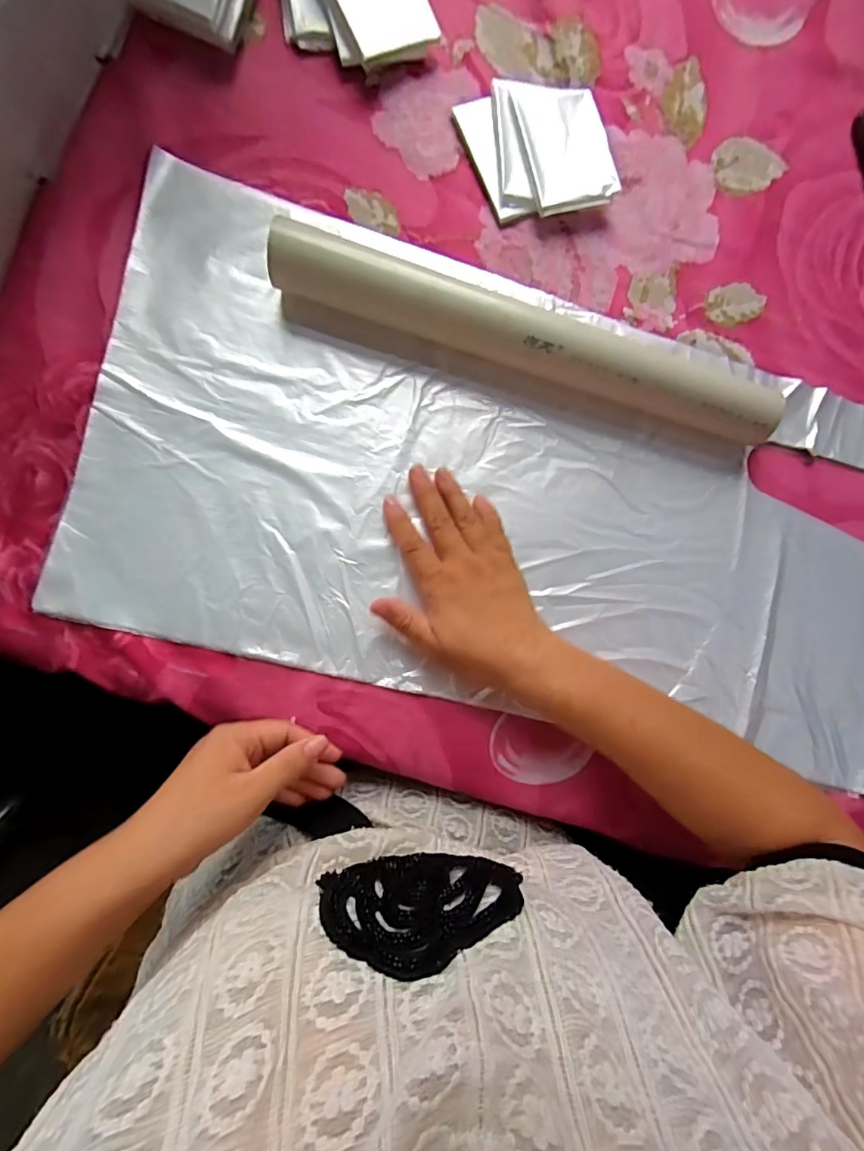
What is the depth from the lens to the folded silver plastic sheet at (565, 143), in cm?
35.5
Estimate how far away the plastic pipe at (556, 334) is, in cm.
33.1
